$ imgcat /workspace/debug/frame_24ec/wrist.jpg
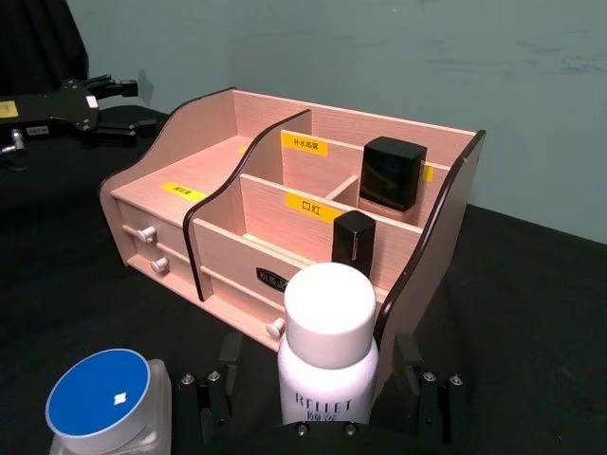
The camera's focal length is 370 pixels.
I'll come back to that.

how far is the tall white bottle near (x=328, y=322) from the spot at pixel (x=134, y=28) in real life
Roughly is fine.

roughly 833 mm

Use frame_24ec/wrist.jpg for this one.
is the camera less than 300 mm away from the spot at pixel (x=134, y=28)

nope

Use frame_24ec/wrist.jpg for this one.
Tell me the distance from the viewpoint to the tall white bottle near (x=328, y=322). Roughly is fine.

roughly 132 mm

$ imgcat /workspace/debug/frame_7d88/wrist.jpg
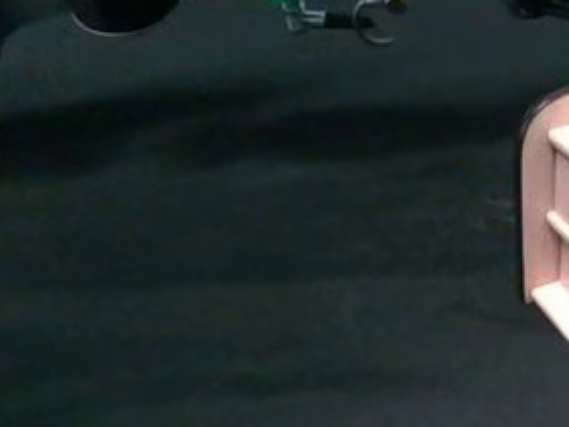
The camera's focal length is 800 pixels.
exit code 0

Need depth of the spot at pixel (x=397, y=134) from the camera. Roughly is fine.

roughly 498 mm

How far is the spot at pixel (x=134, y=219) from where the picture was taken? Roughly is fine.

roughly 466 mm

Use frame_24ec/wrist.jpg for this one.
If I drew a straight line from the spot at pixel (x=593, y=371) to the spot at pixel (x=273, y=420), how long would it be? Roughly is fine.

roughly 233 mm

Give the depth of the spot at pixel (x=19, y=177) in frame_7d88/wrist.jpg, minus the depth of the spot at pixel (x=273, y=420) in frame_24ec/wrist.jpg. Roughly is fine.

280 mm

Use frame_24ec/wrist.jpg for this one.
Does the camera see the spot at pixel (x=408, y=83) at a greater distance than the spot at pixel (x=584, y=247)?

yep

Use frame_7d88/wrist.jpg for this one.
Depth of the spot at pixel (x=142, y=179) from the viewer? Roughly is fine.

roughly 505 mm

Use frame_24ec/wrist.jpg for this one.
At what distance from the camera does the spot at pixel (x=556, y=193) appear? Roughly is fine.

roughly 413 mm

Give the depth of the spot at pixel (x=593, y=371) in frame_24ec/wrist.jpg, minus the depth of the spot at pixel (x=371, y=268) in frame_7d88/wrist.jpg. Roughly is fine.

-120 mm

